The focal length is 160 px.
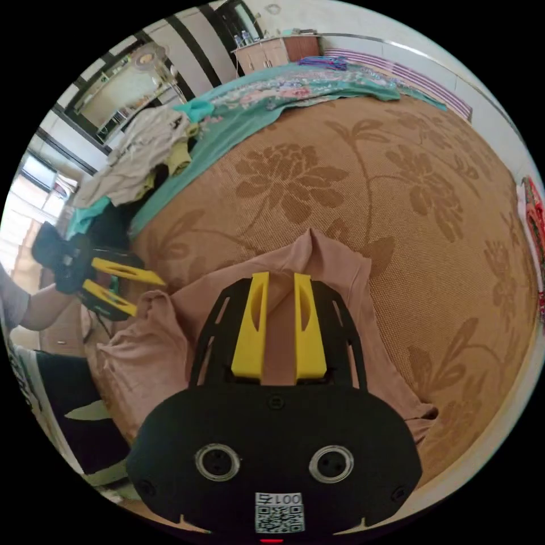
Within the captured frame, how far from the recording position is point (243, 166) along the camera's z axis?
0.957 ft

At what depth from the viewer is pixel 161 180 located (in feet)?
1.197

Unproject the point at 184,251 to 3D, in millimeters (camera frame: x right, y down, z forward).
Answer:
(-173, -52, 281)

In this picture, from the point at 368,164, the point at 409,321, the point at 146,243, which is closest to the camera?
the point at 409,321

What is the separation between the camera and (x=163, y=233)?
308 mm

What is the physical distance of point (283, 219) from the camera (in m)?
0.245

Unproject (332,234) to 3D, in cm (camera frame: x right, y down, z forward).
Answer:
(8.6, -6.3, 21.9)

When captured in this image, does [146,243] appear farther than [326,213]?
Yes

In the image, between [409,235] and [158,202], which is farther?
[158,202]

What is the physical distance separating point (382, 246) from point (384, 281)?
2.05 inches

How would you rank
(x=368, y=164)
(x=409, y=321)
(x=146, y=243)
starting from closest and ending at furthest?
(x=409, y=321) → (x=368, y=164) → (x=146, y=243)

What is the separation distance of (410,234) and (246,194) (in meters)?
0.290

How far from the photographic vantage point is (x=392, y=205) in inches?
8.06

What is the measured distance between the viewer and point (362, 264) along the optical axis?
0.194m

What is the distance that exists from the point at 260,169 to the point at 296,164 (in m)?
0.073

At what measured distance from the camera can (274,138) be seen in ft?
0.955

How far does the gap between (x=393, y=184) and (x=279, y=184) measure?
0.211 metres

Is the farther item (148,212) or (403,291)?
(148,212)

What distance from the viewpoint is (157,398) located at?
0.227 m

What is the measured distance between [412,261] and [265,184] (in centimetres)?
27.7

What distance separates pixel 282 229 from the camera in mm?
242

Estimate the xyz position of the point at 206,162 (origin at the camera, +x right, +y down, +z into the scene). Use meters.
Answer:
(-0.167, -0.292, 0.322)

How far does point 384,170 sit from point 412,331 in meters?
0.284
